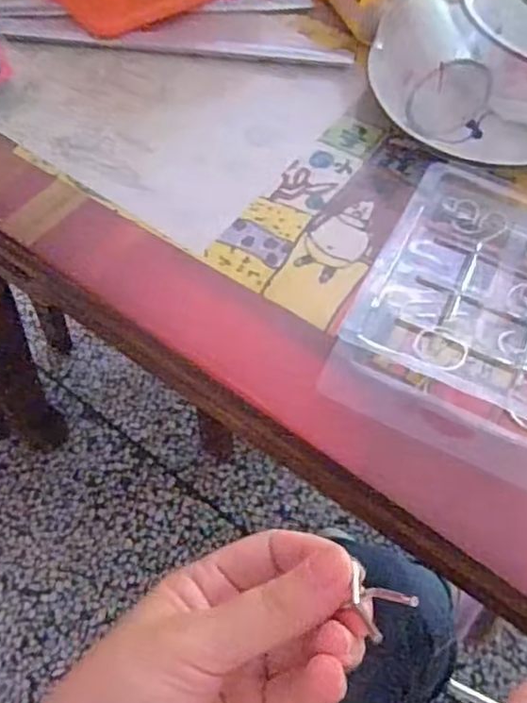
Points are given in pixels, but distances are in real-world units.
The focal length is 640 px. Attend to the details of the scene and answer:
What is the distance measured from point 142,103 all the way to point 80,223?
113 millimetres

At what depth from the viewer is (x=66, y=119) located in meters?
0.43

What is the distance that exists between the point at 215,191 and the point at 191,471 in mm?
739

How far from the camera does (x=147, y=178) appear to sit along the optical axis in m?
0.41

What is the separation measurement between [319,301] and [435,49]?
0.18 m

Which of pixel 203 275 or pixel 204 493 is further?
pixel 204 493

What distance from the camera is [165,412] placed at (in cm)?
112.6

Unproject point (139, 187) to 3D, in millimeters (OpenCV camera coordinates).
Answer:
(-77, -101, 406)

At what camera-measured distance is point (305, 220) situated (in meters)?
0.40

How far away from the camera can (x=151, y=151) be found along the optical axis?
1.396 ft

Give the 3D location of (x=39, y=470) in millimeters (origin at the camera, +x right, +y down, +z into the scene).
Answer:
(-374, 199, 1061)

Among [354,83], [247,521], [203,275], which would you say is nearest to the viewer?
[203,275]

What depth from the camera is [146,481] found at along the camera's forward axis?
1062 mm

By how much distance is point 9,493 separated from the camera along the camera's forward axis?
1.04m

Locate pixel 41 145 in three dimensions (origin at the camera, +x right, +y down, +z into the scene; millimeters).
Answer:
(-141, -130, 419)

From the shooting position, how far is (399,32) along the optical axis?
43.5 centimetres

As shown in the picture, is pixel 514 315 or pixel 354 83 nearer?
pixel 514 315

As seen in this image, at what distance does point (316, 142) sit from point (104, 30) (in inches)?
7.05

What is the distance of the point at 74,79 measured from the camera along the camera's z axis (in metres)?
0.45

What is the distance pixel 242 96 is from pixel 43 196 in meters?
0.16

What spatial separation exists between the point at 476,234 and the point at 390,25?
16.4 centimetres

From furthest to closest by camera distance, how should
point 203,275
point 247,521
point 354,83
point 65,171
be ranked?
point 247,521, point 354,83, point 65,171, point 203,275

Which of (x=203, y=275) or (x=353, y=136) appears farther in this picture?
(x=353, y=136)
